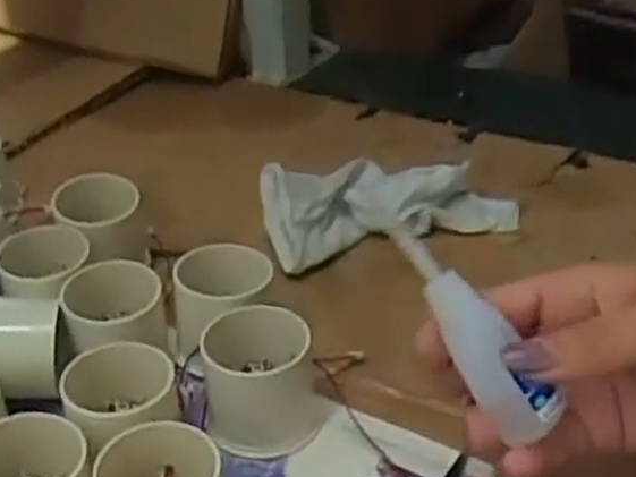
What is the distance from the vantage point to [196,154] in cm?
71.0

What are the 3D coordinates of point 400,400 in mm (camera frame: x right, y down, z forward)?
(40, 80, 439)

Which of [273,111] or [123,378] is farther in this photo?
[273,111]

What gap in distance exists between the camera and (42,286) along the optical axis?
44.2 cm

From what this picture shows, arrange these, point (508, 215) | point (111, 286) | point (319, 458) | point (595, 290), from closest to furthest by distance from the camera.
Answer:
point (595, 290) → point (319, 458) → point (111, 286) → point (508, 215)

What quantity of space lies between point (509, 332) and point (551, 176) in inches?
12.46

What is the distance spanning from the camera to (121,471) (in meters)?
0.37

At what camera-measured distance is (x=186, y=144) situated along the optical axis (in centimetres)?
69.9

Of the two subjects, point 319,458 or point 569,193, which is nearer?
point 319,458

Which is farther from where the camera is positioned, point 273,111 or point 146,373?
point 273,111

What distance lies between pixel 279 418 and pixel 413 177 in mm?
198

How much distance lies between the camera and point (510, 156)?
623 millimetres

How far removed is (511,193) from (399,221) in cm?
9.2

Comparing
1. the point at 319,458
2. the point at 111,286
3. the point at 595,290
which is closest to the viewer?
the point at 595,290

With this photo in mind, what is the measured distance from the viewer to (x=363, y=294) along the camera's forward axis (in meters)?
0.53

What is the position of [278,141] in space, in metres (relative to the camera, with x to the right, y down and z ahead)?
(-0.032, -0.076, 0.704)

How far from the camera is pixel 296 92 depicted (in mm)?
730

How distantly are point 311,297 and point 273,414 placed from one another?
0.11 meters

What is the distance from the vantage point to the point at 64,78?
820 millimetres

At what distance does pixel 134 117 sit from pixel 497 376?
47.1cm

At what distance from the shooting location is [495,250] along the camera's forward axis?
553 millimetres

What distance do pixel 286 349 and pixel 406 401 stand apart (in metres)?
0.07

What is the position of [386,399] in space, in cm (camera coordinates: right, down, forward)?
(3.3, 8.0, 44.1)
